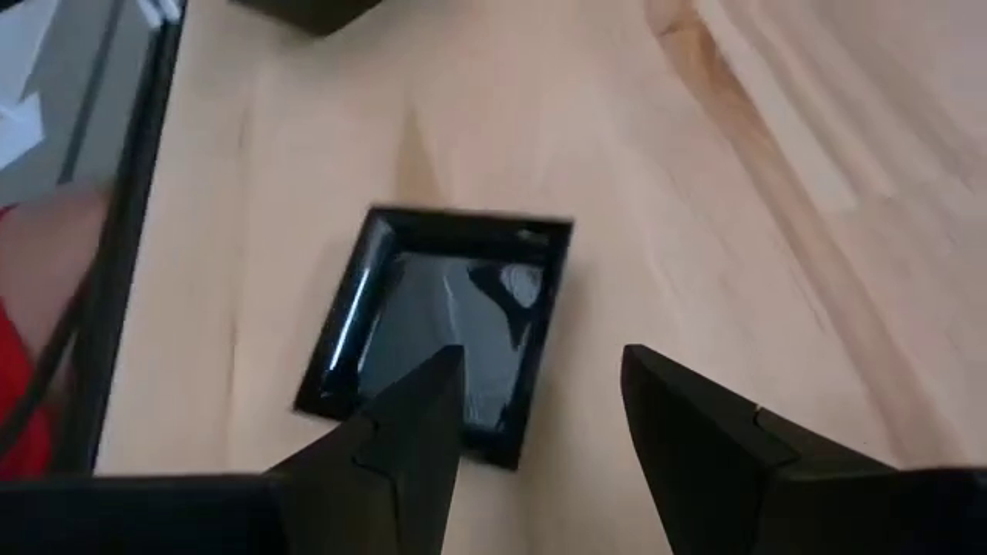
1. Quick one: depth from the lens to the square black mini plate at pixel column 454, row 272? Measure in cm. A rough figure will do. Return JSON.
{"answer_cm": 14}
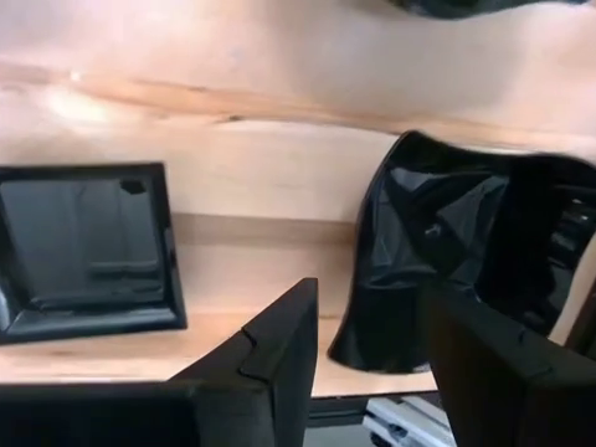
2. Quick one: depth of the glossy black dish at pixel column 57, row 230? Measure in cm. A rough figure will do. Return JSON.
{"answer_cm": 13}
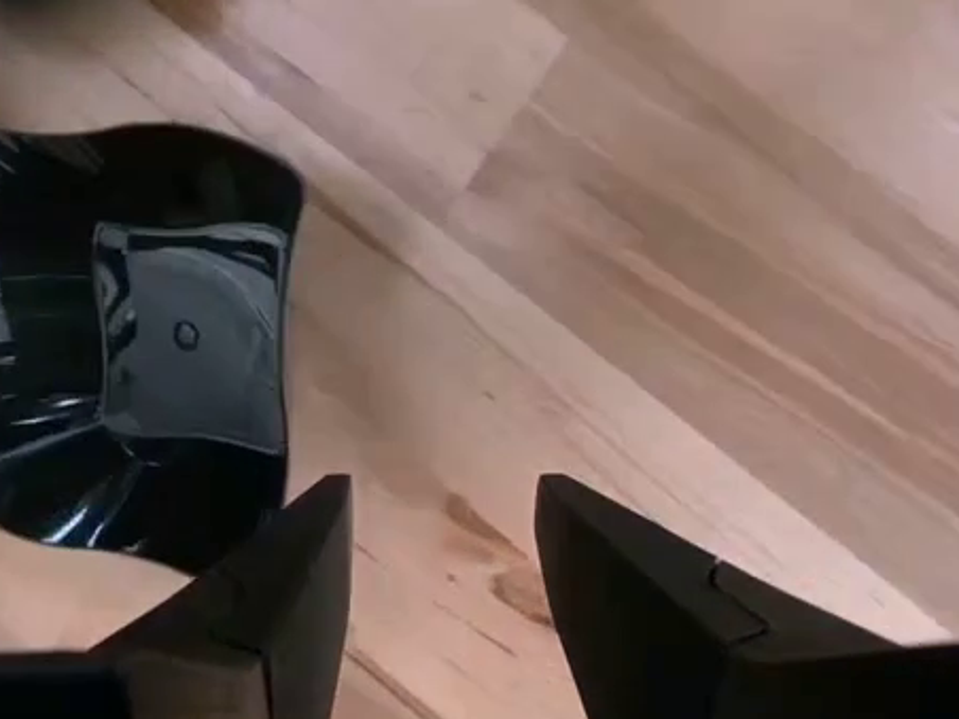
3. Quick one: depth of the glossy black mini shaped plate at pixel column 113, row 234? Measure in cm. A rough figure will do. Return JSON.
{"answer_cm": 16}
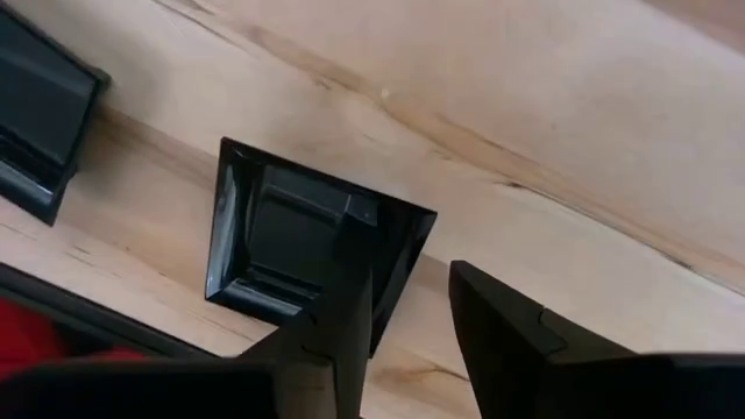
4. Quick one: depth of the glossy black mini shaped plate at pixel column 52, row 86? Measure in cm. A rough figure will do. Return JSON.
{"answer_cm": 11}
